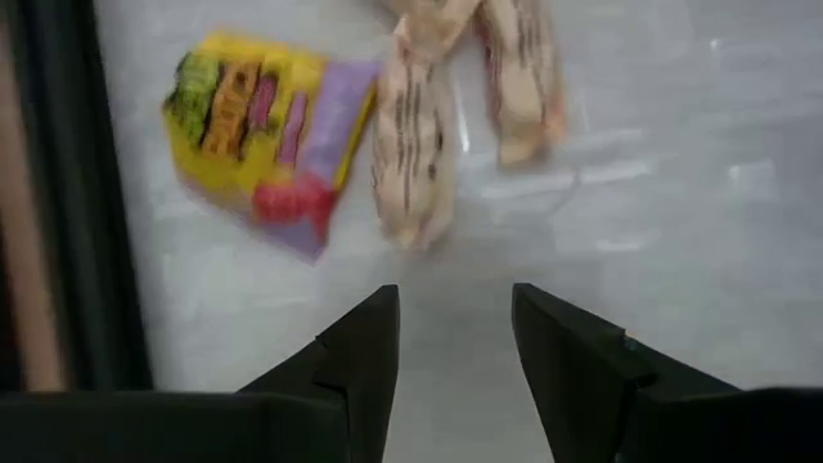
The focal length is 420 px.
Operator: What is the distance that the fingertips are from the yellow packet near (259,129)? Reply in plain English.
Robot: Measured from the fingertips, the yellow packet near (259,129) is 0.081 m away.
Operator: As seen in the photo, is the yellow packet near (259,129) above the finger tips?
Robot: Yes.
